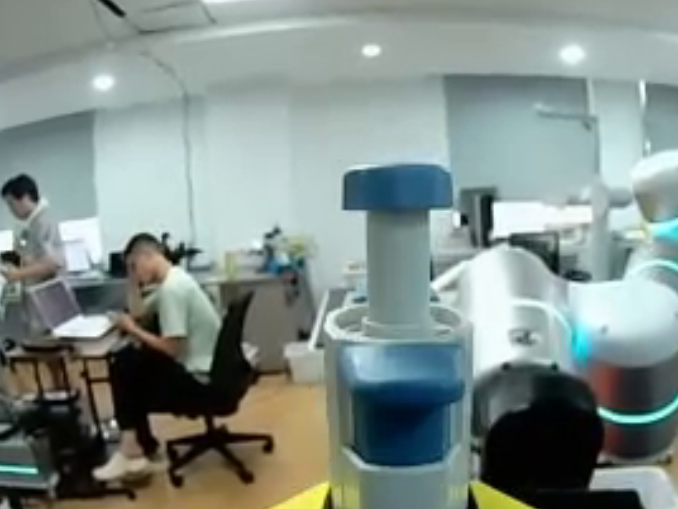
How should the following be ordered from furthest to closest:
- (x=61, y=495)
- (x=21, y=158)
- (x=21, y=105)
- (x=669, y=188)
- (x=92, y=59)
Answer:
(x=21, y=158) → (x=21, y=105) → (x=92, y=59) → (x=61, y=495) → (x=669, y=188)

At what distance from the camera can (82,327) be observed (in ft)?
7.68

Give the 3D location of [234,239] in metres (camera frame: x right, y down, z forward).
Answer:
(-1.040, -0.154, 5.256)

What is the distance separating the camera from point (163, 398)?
7.706 feet

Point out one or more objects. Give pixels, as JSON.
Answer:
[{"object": "pipette", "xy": [395, 490]}]

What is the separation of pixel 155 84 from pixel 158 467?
358.4 centimetres

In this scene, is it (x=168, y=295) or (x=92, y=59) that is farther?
(x=92, y=59)

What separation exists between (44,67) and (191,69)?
1333 mm

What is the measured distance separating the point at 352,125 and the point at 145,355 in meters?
3.59

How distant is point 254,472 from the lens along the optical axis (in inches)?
95.75

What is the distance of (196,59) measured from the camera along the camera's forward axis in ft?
13.45

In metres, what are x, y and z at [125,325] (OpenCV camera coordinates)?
(-1.027, 0.325, 2.413)

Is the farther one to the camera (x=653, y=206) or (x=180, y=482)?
(x=180, y=482)

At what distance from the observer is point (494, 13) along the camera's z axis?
362.0 cm

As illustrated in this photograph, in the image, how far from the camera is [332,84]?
5.29 meters

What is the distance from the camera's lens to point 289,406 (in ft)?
10.75

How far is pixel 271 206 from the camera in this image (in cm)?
523.9

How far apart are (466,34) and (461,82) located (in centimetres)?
143.0
